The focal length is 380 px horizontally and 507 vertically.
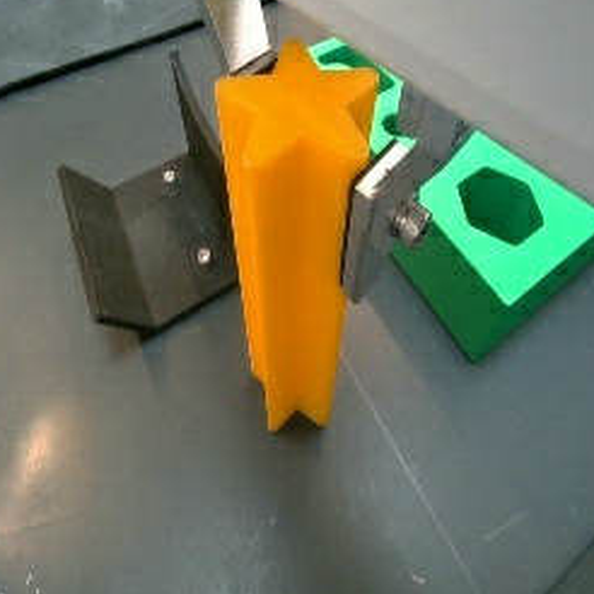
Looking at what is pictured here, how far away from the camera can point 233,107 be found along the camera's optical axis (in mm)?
124

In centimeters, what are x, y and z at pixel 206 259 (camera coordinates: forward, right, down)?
(26.7, -6.4, -2.0)

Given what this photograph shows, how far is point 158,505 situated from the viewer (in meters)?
0.206

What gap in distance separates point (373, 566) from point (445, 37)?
18.8 centimetres

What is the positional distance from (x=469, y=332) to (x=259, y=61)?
177 millimetres

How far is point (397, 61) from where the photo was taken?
0.078m

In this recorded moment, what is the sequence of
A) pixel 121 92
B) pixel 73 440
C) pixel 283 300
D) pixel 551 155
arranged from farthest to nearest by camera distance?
pixel 121 92
pixel 73 440
pixel 283 300
pixel 551 155

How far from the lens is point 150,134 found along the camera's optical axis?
1.154 ft

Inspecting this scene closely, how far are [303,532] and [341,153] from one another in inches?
6.09

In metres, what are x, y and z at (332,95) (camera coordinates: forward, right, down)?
(0.124, 0.012, -0.050)

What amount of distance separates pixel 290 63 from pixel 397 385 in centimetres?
16.2

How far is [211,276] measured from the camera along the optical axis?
10.53 inches

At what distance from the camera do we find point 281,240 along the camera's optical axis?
134 mm

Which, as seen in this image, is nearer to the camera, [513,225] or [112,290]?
[112,290]

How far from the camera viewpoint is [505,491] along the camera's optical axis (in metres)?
0.211

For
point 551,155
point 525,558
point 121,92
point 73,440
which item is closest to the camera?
point 551,155

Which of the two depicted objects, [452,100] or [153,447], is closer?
[452,100]

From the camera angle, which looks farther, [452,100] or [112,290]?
[112,290]

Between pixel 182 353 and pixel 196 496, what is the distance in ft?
0.232

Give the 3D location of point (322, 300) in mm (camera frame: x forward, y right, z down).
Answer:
(155, 10, 1)

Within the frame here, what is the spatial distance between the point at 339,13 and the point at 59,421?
0.236 metres

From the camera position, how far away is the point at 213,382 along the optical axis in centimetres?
23.9

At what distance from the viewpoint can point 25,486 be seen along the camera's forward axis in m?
0.209
